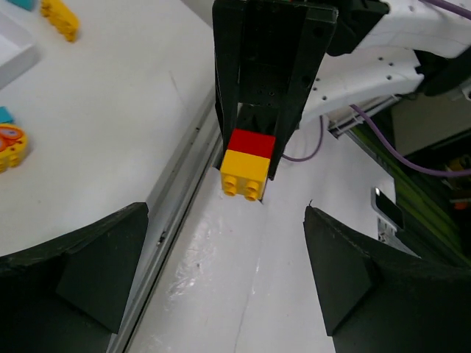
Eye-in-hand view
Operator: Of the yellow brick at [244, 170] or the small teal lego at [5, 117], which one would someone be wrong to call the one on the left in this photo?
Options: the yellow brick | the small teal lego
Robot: the yellow brick
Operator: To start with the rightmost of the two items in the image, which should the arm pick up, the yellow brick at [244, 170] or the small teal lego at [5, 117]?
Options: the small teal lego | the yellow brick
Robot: the yellow brick
